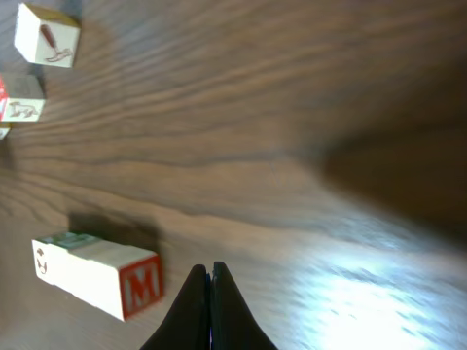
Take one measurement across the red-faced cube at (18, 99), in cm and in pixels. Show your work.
Physical size ≈ 3.9 cm
Edges: (18, 74), (18, 121)
Size in pixels = 121 − 74 = 47 px
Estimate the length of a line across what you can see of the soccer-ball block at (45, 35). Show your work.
Physical size ≈ 4.2 cm
Edges: (16, 30), (77, 41)
Size in pixels = √((77 − 16)² + (41 − 30)²) = 62 px
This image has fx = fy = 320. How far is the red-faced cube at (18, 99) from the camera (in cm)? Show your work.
Depth = focal length × physical size / size in pixels = 320 × 3.9 / 47 = 26.6 cm
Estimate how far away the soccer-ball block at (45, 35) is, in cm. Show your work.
Depth = focal length × physical size / size in pixels = 320 × 4.2 / 62 = 21.7 cm
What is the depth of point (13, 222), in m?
0.365
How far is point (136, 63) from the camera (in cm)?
18.5
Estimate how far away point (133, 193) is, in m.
0.201
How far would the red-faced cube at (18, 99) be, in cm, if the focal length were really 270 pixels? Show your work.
Depth = focal length × physical size / size in pixels = 270 × 3.9 / 47 = 22.4 cm
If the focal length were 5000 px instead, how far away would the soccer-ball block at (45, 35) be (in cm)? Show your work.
Depth = focal length × physical size / size in pixels = 5000 × 4.2 / 62 = 338.7 cm
